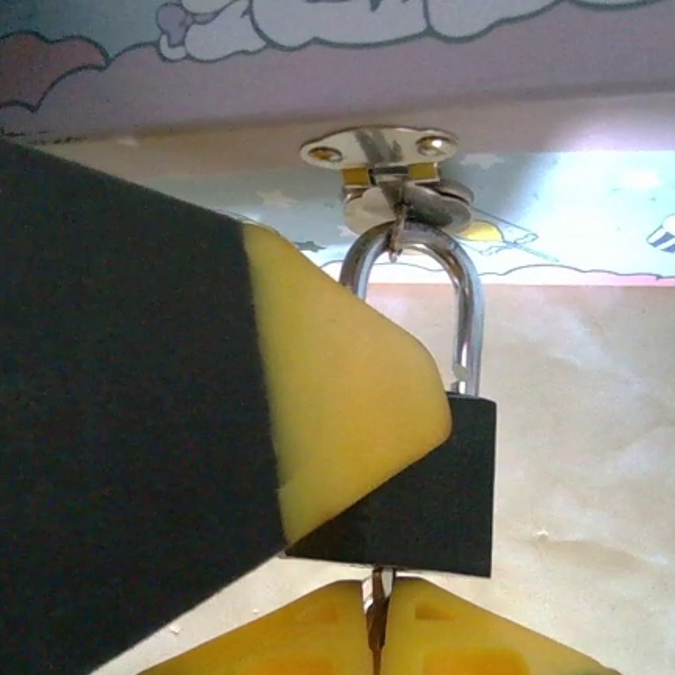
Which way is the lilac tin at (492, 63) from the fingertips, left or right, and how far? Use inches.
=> 0.6 in right
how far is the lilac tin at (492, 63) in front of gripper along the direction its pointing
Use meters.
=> 0.016 m
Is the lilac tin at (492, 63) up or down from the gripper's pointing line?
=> up
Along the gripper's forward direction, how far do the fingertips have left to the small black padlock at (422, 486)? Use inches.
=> 0.2 in
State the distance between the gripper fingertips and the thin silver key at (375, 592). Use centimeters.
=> 0.9 cm
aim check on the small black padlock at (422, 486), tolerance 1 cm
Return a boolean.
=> false
